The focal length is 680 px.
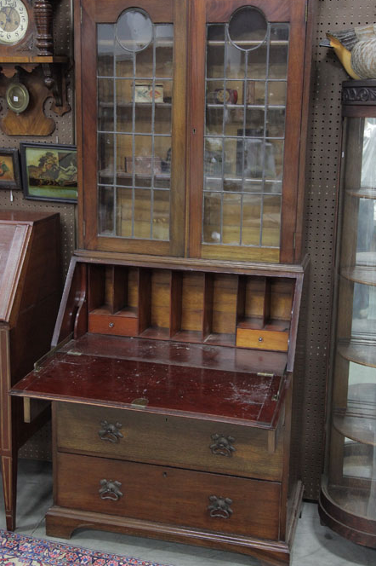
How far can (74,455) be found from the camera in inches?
115

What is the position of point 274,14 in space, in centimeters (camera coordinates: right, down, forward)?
(33, -103, 261)

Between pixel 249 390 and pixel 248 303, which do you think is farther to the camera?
pixel 248 303

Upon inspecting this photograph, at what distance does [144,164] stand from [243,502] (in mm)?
1442

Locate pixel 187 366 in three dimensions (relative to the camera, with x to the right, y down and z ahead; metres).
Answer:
(0.00, 0.34, 2.80)

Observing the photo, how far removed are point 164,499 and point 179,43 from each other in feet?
6.08

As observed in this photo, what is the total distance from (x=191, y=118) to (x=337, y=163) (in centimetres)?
67

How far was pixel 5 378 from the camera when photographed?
294cm

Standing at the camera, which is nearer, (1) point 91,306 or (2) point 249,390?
(2) point 249,390

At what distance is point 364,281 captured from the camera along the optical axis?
2729 mm

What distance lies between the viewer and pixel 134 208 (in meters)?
2.93

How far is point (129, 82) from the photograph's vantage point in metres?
2.82

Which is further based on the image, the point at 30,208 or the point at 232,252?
the point at 30,208

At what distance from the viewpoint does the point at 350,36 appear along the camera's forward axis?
2632 millimetres

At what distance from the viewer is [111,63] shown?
2.82 meters

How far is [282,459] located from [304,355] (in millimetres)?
634

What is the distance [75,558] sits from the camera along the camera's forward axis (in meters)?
2.90

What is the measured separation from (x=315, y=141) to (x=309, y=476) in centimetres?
160

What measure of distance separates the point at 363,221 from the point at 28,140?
168 cm

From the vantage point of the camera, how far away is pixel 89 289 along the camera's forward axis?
3094mm

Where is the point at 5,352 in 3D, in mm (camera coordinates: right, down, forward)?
(-770, 292, 2914)
